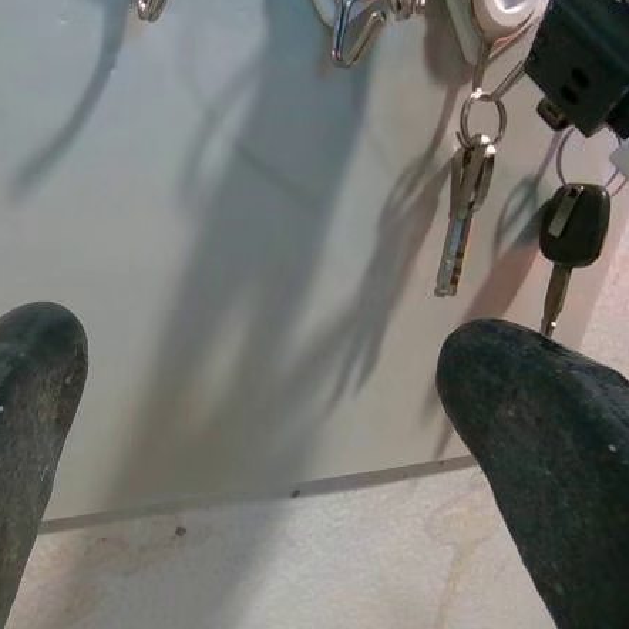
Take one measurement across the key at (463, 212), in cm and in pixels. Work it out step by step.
Real size ≈ 6.1 cm
Endpoints: (450, 295), (477, 135)
Apparent size = sqrt((477 - 450)^2 + (295 - 135)^2) = 162 px
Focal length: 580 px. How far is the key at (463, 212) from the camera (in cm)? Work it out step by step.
Depth = focal length * real size / apparent size = 580 * 6.1 / 162 = 21.8 cm
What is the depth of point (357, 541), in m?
0.29
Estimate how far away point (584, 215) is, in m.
0.24
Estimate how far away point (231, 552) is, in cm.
26.0
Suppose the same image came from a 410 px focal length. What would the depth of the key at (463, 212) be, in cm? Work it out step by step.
Depth = focal length * real size / apparent size = 410 * 6.1 / 162 = 15.4 cm
